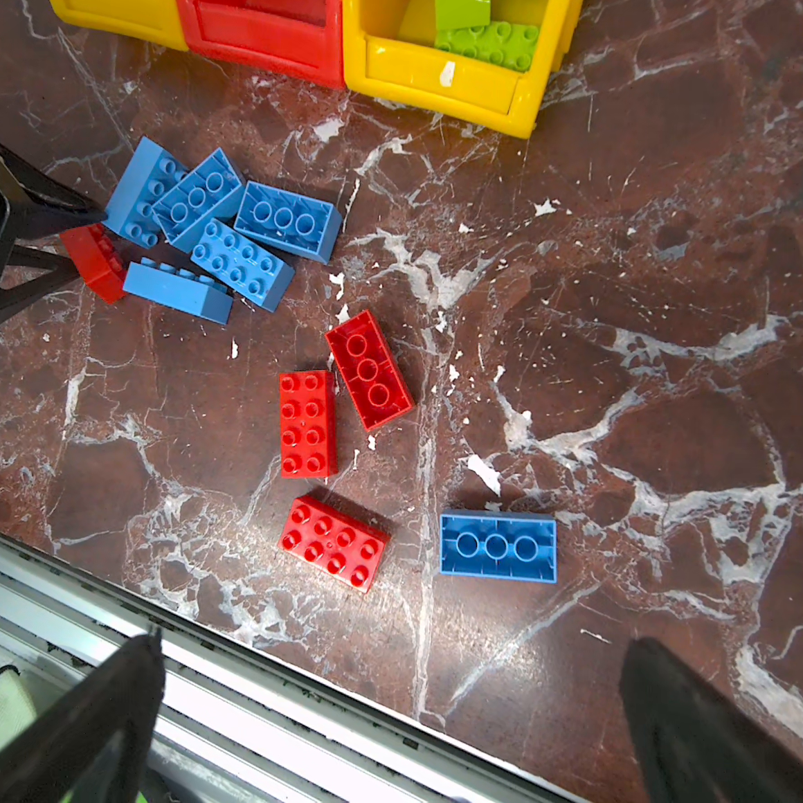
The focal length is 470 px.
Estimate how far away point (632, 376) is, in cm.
27.4
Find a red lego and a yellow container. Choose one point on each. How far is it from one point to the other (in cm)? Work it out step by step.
Red lego: pixel (358, 348), depth ≈ 29.9 cm
Yellow container: pixel (396, 66), depth ≈ 27.4 cm
Gap in the image plane ≈ 15.5 cm
Depth gap = 29.9 - 27.4 = 2.5 cm
Distance = √(gap in the image plane² + depth gap²) = √(15.5² + 2.5²) = 15.7 cm
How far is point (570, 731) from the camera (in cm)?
27.1
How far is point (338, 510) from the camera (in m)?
0.304
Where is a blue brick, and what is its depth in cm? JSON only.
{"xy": [289, 221], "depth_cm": 31.7}
